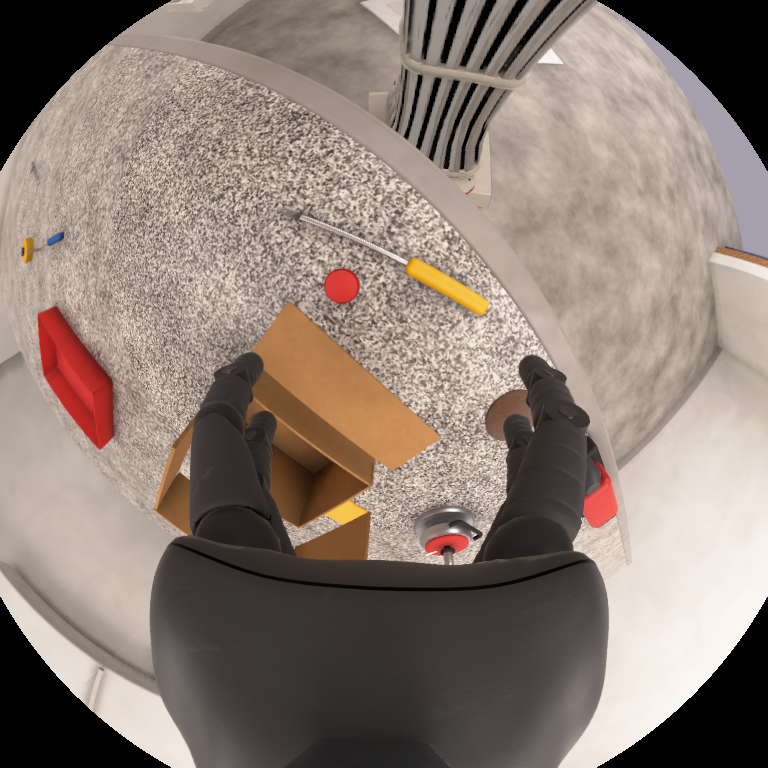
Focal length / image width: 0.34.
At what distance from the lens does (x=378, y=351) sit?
0.924ft

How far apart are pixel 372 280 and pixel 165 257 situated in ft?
0.895

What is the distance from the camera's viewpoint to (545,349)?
270 mm

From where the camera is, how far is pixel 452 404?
12.16 inches

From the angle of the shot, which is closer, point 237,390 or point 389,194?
point 237,390

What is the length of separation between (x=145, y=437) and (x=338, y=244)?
1.710 ft

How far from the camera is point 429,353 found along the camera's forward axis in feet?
0.920

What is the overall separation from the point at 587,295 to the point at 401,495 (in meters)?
1.398

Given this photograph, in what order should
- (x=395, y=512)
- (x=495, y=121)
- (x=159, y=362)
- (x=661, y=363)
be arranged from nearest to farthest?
(x=159, y=362) → (x=395, y=512) → (x=495, y=121) → (x=661, y=363)

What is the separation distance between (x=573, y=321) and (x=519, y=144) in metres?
0.942

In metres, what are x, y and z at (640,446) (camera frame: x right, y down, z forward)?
(2.231, 0.544, 1.480)

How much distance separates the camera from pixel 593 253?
3.104ft

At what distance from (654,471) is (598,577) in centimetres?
257.5

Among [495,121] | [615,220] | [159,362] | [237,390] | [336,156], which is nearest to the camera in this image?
[237,390]

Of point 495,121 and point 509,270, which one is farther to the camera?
point 495,121

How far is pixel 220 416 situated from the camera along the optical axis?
2.77 inches

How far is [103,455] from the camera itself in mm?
438

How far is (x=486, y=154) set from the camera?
0.707 metres

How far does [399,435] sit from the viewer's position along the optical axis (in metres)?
0.207

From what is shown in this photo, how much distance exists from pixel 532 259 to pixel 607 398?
1103 mm

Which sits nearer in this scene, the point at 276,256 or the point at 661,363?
the point at 276,256

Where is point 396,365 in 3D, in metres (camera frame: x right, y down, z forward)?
(0.014, -0.020, 0.288)

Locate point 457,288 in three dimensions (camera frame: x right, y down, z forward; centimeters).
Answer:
(6.9, -8.9, 23.0)
